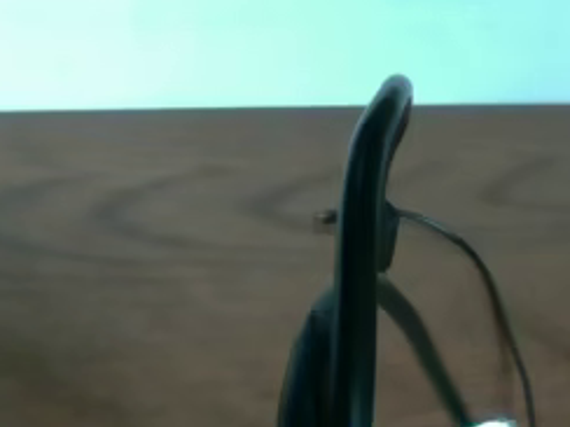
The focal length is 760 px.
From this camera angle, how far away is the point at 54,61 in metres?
0.541

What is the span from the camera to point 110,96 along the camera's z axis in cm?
57.8

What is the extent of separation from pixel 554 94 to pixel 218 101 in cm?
32.7

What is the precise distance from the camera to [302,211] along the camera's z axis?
565 mm

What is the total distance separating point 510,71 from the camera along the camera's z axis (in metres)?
0.675

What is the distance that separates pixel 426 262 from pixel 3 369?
0.299 m

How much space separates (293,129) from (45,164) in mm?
195

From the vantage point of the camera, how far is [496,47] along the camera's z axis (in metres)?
0.647

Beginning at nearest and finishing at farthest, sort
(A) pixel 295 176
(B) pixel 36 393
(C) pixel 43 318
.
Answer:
1. (B) pixel 36 393
2. (C) pixel 43 318
3. (A) pixel 295 176

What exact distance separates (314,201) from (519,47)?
0.786ft

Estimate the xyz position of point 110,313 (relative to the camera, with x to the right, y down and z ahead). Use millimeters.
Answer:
(-108, 63, 475)

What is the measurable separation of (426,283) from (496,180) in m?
0.142

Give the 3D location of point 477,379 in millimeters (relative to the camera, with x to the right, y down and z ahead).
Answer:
(131, 112, 504)

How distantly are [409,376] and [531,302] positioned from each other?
129mm

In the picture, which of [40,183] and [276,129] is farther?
[276,129]

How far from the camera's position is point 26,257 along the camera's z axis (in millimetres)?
486

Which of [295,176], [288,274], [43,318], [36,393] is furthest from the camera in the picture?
[295,176]

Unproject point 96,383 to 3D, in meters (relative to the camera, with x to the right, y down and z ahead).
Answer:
(-0.109, 0.100, 0.443)

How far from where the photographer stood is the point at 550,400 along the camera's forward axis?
0.508 metres

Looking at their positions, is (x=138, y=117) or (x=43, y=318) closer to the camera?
(x=43, y=318)

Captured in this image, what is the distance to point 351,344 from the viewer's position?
0.084 metres

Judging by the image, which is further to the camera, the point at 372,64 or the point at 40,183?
the point at 372,64

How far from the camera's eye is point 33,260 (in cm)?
48.6
